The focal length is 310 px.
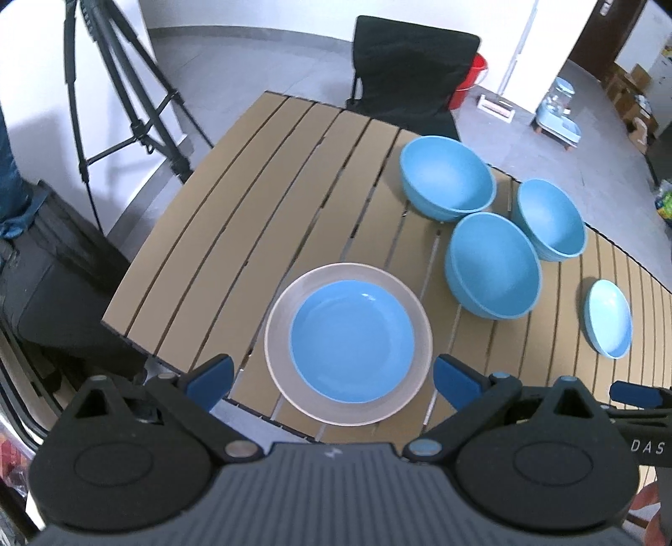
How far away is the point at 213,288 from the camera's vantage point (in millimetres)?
394

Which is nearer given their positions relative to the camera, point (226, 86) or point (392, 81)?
point (392, 81)

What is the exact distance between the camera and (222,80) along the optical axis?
1.326 m

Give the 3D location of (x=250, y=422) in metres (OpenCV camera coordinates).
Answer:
(-0.225, 0.388, 0.787)

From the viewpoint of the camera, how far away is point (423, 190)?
453 millimetres

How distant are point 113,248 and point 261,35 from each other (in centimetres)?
176.8

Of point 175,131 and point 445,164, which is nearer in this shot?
point 445,164

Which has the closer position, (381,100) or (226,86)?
(381,100)

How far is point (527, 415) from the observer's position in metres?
0.077

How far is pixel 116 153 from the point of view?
73.8 centimetres

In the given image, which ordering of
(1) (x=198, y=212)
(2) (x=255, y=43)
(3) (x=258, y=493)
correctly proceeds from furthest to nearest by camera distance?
(2) (x=255, y=43) → (1) (x=198, y=212) → (3) (x=258, y=493)

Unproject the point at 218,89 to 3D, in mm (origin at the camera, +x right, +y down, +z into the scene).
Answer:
(-571, -964, 1293)

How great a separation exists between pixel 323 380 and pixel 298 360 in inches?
1.43

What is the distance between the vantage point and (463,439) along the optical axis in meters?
0.060

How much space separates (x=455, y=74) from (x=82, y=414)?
994 mm

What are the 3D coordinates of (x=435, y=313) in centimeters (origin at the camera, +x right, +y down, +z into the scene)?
(13.5, 4.2, 39.8)

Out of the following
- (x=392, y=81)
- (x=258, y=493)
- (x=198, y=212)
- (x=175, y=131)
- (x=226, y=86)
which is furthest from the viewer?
(x=226, y=86)

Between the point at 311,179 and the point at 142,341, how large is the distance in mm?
342

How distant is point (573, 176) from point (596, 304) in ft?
4.233

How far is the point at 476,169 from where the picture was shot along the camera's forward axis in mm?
428

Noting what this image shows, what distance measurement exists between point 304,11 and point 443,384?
1936mm

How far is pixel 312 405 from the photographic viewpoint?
32.8cm

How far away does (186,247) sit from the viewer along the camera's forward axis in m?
0.414
